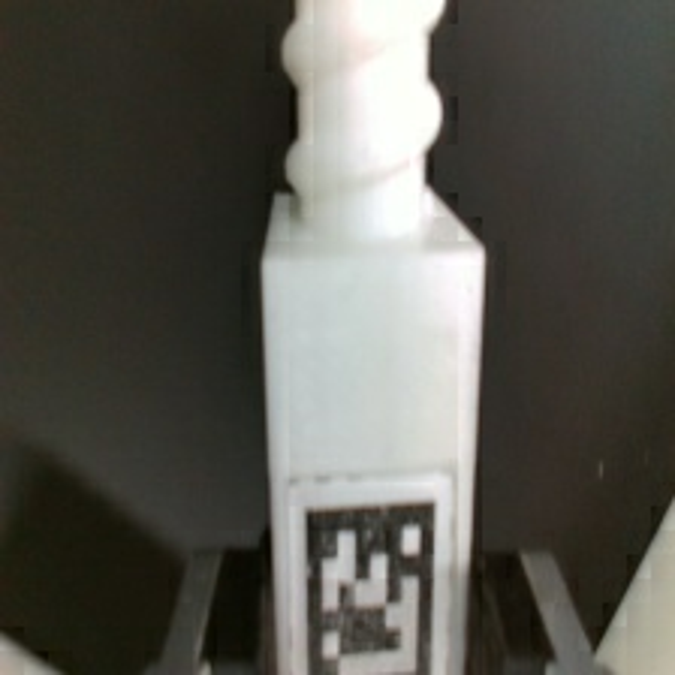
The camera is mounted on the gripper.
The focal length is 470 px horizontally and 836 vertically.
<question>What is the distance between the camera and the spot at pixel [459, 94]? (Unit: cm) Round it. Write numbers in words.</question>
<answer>Ten centimetres</answer>
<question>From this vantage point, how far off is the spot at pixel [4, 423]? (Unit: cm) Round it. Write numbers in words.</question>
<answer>Eleven centimetres</answer>
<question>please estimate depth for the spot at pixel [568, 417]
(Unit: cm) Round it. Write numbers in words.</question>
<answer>Twelve centimetres</answer>
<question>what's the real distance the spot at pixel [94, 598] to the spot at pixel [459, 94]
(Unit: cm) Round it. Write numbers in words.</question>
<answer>Eleven centimetres</answer>
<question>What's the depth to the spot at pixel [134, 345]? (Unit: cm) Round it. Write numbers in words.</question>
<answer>Eleven centimetres</answer>
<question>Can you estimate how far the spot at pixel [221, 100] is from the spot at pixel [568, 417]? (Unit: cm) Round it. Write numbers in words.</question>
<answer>Nine centimetres</answer>
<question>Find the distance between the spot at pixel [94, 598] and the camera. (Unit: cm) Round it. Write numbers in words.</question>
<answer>Twelve centimetres</answer>
